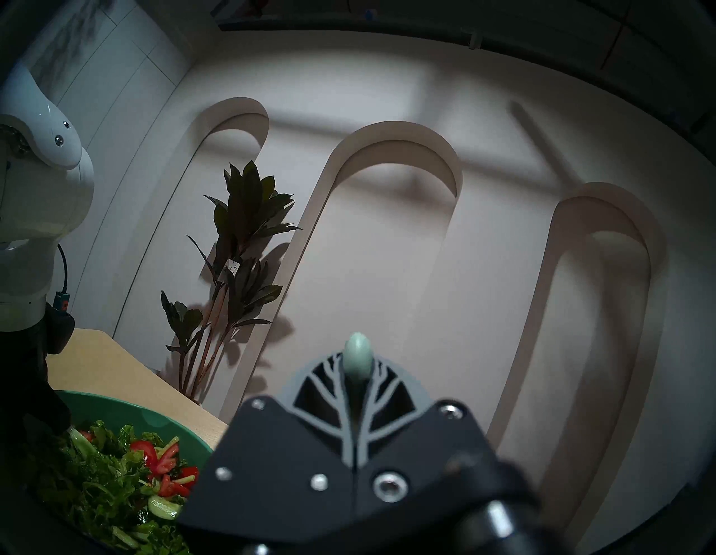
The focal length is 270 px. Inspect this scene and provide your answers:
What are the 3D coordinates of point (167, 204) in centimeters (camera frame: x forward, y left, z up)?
(204.1, 151.1, 59.4)

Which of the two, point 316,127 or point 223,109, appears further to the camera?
point 223,109

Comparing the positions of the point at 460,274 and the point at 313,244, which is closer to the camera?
the point at 460,274

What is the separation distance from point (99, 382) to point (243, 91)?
2.250 metres

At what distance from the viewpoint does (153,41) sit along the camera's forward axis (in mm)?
1617

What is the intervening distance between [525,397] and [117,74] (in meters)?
3.448

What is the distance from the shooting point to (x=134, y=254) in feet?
6.263

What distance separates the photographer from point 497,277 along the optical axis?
1.306 meters

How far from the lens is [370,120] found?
1624mm

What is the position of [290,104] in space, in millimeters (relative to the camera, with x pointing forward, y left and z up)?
(1770, 443, 1202)

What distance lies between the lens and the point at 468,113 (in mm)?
1519

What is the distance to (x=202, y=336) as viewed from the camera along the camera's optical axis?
1.398 meters

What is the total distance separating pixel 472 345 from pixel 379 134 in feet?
4.551

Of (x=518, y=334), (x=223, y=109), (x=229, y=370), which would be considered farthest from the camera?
(x=223, y=109)

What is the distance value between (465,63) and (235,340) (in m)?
2.277

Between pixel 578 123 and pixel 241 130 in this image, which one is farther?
pixel 241 130

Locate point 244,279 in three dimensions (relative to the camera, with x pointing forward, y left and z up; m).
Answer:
(1.444, 0.594, -0.008)

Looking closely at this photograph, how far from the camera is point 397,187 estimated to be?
1.707 meters

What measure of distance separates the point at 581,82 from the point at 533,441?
2.290 m

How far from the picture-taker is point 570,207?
1.484m

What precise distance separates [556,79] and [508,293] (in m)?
1.534

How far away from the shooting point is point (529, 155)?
1402 millimetres

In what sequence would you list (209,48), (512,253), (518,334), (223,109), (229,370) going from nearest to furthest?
(518,334) → (512,253) → (229,370) → (223,109) → (209,48)
